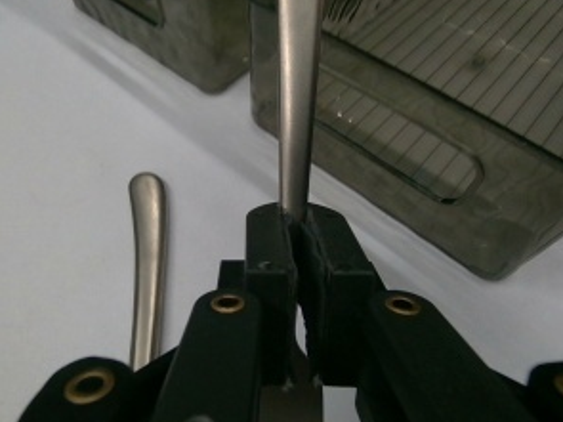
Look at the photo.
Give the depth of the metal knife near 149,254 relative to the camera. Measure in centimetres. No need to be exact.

19 cm

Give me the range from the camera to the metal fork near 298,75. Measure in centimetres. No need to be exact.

8 cm

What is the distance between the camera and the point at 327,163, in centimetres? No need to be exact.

21 cm

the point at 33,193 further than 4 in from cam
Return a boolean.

true

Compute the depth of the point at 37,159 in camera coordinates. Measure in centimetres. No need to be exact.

22 cm

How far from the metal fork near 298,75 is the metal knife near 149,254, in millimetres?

131 mm

